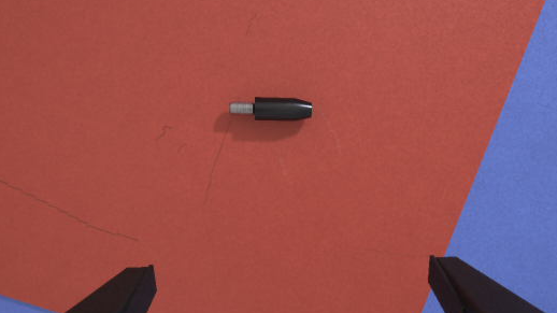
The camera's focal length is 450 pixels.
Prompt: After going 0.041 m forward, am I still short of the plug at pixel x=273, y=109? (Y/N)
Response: Y.

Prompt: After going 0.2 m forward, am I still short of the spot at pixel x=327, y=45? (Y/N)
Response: N.

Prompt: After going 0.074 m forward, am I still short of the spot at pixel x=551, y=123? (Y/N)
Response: Y.

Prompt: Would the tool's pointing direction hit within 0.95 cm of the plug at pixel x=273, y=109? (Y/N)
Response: N.

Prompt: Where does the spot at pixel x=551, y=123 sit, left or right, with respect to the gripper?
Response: right

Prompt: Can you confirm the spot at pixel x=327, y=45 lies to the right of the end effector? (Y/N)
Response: Y.

